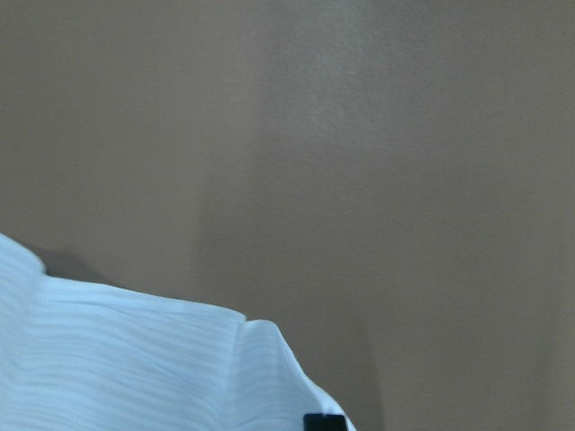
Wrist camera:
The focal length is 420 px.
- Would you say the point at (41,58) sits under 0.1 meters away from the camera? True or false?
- False.
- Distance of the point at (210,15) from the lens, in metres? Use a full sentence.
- In this image, the depth of the point at (210,15) is roughly 0.226 meters.
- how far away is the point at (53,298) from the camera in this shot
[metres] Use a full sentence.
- Along the camera's viewing axis, the point at (53,298) is 0.213 meters out.
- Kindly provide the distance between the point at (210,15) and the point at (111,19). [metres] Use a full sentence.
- A straight line from the point at (210,15) to the point at (111,19) would be 0.055 meters long.
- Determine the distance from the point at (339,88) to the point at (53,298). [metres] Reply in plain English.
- Straight-line distance, the point at (339,88) to the point at (53,298): 0.184 meters.
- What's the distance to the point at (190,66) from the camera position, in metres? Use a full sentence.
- The point at (190,66) appears at a camera distance of 0.224 meters.
